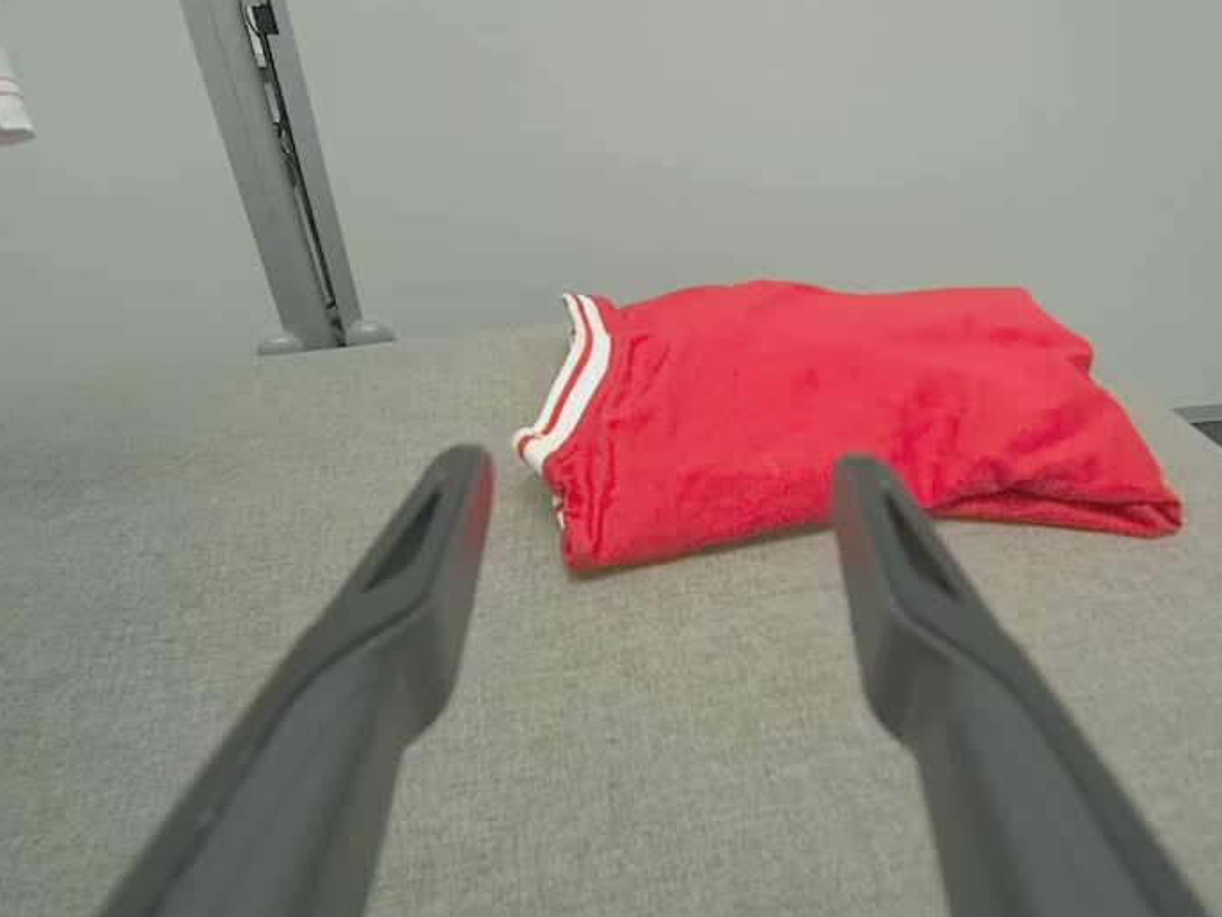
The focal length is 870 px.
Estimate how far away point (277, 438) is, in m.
0.35
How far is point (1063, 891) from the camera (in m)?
0.06
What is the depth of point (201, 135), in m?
0.62
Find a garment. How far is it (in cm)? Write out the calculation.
Location: (743, 381)
Edges: (515, 434), (1112, 400)
Apparent size = √((1112 - 515)² + (434 - 400)²) = 598 px
True size ≈ 21.5 cm
Distance = focal length × true size / apparent size = 870 × 21.5 / 598 = 31.3 cm
